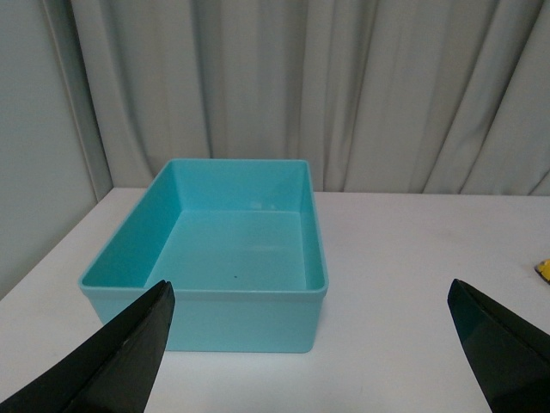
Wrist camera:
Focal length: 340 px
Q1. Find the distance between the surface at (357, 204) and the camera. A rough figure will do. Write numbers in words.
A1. Sixty-seven centimetres.

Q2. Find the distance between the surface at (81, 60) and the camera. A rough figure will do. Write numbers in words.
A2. Fifty-eight centimetres.

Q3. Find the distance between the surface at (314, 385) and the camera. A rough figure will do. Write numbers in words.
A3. Thirty-four centimetres.

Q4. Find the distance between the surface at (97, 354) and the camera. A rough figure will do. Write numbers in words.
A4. Seven centimetres.

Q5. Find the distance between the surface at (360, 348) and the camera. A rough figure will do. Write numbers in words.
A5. Thirty-eight centimetres.

